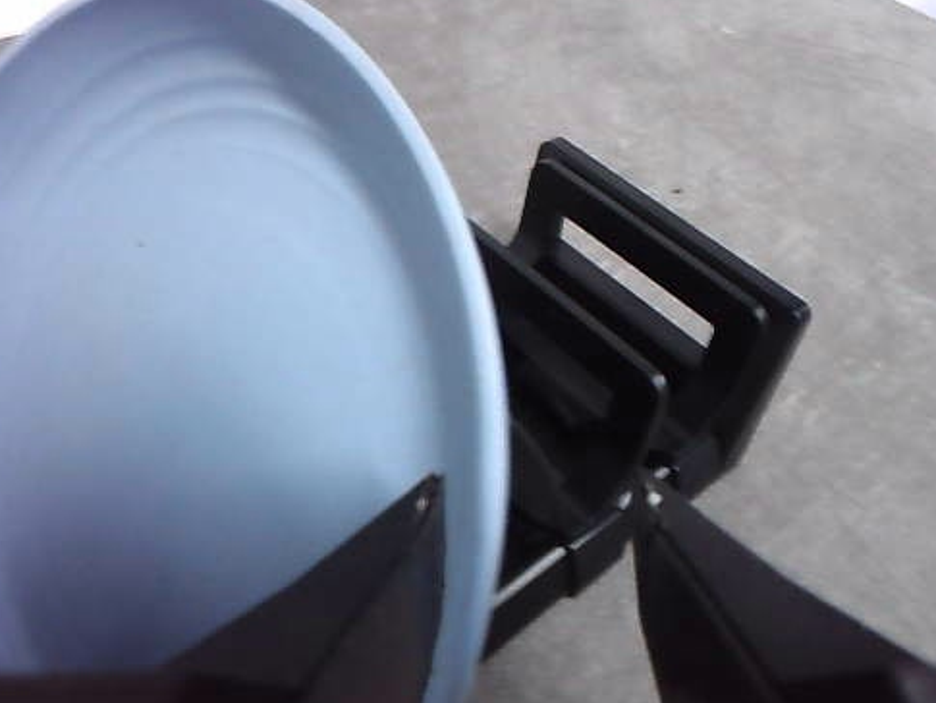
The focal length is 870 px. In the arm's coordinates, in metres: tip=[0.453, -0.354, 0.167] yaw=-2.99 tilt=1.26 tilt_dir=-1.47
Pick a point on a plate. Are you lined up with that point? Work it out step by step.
Plate: pixel (205, 335)
Spot straight below the gripper: below the image
Error right in the image ~ -0.068 m
Error up in the image ~ 0.057 m
Image right, in the arm's axes = (cos(yaw), sin(yaw)) = (cos(-2.99), sin(-2.99)) = (-0.989, -0.151)
Image up, in the arm's axes = (-sin(yaw), cos(yaw)) = (0.151, -0.989)
Move = error right * image right + error up * image up = -0.068 * (-0.989, -0.151) + 0.057 * (0.151, -0.989) = (0.076, -0.046) m
New position = tip + move = (0.453, -0.354) + (0.076, -0.046) = (0.529, -0.400) m
Distance to move = sqrt(0.076**2 + (-0.046)**2) = 0.089 m
Lined up (within 0.02 m)? 0.089 >= 0.02, so no
